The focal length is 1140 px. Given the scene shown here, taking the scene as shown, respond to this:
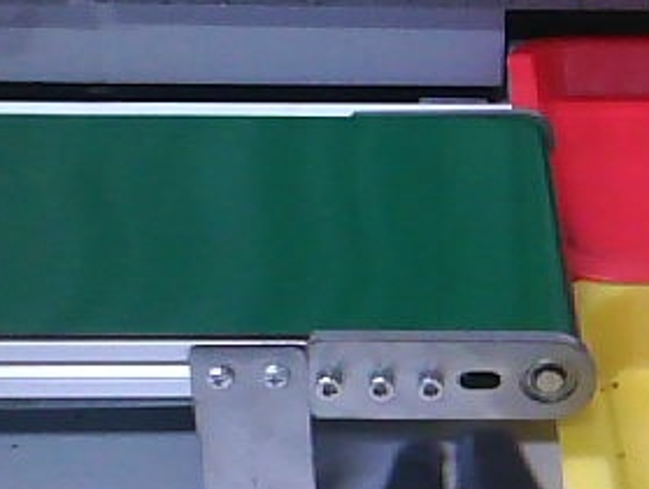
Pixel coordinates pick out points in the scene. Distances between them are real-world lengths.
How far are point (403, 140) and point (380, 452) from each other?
0.12m

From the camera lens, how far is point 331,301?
339mm

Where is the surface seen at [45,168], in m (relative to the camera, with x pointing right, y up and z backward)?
(-0.099, 0.027, -0.425)

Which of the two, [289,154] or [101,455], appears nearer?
[101,455]

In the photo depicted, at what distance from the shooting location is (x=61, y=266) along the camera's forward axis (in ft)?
1.20

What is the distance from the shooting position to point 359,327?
32.7 centimetres

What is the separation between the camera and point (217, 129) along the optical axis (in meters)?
0.45

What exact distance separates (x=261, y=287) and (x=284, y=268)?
0.040 feet

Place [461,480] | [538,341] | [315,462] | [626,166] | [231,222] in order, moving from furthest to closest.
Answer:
[626,166], [231,222], [315,462], [538,341], [461,480]

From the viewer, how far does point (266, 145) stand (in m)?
0.43

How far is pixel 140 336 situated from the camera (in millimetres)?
330

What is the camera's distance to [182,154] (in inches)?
16.93

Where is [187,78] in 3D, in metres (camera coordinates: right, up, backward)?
(-0.077, 0.094, -0.655)

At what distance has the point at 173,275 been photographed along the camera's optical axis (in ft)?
1.17

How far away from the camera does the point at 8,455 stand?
399 mm

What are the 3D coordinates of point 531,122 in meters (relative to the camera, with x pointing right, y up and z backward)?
(0.081, 0.048, -0.442)

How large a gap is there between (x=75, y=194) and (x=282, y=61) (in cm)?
25.7

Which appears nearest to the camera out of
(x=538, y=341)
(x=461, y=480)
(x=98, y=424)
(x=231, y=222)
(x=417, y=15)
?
(x=461, y=480)

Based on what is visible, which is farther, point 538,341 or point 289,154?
point 289,154

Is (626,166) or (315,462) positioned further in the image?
(626,166)

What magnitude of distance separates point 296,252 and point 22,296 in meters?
0.08

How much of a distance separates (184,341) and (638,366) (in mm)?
173

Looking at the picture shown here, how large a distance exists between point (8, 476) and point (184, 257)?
0.09 meters
